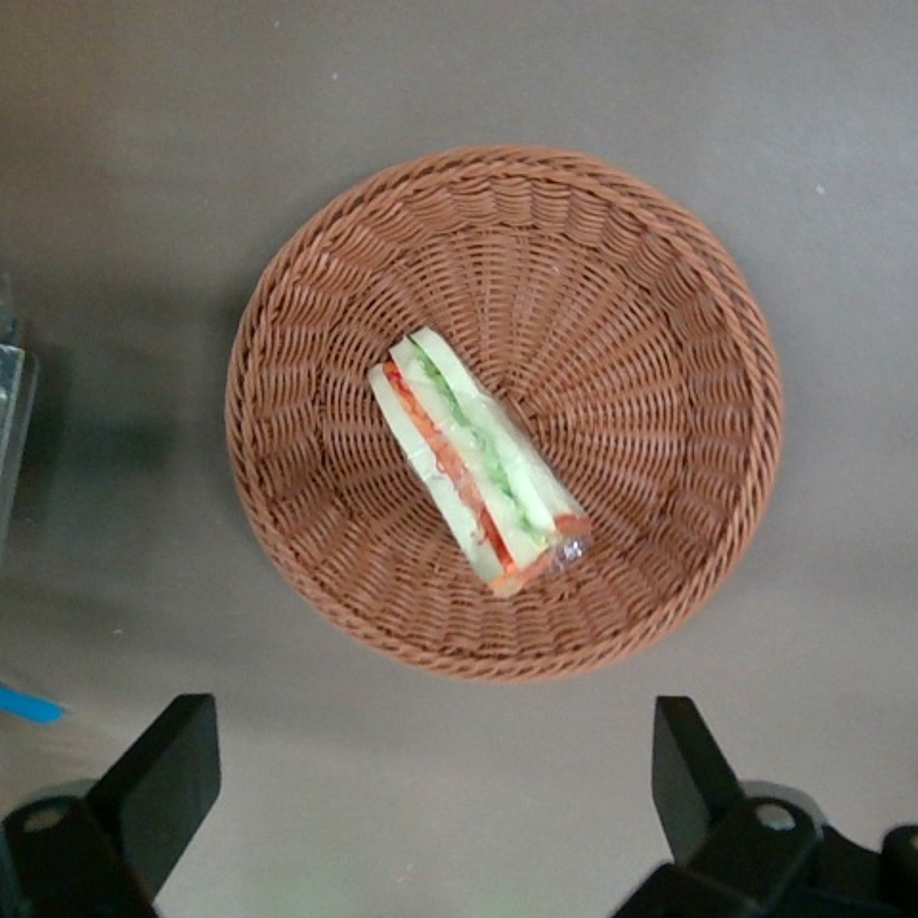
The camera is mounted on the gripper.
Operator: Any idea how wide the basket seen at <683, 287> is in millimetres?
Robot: 290 millimetres.
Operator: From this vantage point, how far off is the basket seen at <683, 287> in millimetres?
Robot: 380 millimetres.
